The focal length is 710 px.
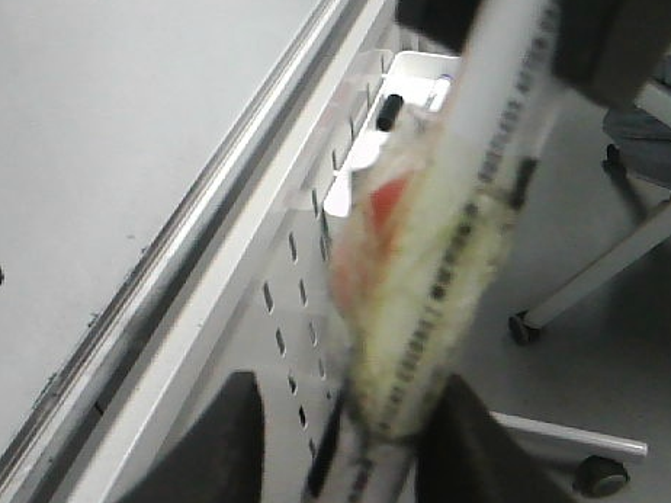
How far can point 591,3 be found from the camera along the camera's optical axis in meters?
0.080

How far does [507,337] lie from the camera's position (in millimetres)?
1267

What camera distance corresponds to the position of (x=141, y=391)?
11.44 inches

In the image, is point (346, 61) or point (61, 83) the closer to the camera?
point (61, 83)

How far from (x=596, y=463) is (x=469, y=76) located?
1.101 metres

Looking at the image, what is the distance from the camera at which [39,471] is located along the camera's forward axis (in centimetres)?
22.8

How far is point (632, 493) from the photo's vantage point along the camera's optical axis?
1.052 m

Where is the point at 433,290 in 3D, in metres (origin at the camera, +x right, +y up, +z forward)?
(0.013, -0.005, 0.098)

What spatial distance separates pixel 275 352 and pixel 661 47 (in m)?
0.363

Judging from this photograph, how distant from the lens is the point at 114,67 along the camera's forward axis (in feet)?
0.781

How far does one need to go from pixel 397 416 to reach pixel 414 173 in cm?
3.5

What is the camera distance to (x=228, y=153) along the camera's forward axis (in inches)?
12.71

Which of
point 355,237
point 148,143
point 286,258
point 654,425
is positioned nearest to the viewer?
point 355,237

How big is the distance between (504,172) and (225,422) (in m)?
0.048

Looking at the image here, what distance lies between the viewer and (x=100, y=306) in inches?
9.90

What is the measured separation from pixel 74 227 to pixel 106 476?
98 millimetres

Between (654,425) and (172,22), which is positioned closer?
(172,22)

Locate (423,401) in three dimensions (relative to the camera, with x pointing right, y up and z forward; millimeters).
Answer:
(13, -22, 104)

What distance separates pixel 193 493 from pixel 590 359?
1.232 meters

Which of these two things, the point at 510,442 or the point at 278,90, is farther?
the point at 278,90

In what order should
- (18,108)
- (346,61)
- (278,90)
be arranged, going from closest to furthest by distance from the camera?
(18,108)
(278,90)
(346,61)

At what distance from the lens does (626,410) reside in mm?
1144

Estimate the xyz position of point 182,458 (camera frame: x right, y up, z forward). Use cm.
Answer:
(-1.8, -2.4, 8.6)
